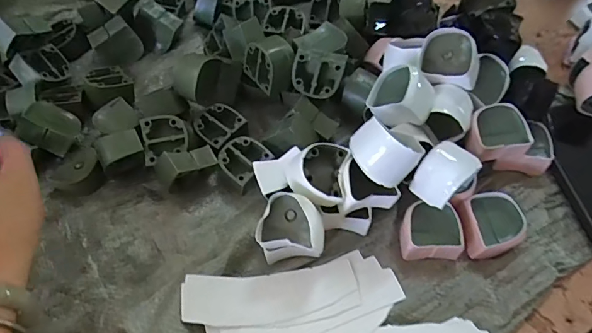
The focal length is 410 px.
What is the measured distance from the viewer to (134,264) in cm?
34.5

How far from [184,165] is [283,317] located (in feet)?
0.490

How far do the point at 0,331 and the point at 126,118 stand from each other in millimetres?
214

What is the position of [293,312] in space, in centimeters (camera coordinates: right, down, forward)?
(-0.2, 11.3, 32.0)

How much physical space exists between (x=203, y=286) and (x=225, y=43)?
9.95 inches

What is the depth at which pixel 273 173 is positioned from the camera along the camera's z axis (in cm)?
35.0

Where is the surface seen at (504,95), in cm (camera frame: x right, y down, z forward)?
(18.9, -6.4, 37.4)

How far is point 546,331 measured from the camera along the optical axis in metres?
0.316

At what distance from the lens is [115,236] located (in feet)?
1.158

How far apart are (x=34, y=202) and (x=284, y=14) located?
0.974ft

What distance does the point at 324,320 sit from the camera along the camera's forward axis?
317 mm

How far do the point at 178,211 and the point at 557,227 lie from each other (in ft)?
1.081

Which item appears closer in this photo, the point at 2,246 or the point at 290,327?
the point at 2,246

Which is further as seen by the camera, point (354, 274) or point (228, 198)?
point (228, 198)

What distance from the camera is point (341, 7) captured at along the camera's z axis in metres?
0.471

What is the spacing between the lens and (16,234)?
11.02 inches

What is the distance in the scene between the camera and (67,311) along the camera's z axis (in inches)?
12.72

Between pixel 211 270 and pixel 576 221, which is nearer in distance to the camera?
pixel 211 270

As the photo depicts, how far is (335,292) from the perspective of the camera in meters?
0.329

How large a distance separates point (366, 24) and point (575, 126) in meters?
0.243

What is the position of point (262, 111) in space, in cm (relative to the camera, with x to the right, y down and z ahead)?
(-3.5, -5.8, 43.6)

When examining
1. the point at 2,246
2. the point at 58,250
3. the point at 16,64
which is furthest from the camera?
the point at 16,64

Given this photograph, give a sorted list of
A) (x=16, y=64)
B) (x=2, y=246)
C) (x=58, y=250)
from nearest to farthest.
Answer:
(x=2, y=246)
(x=58, y=250)
(x=16, y=64)
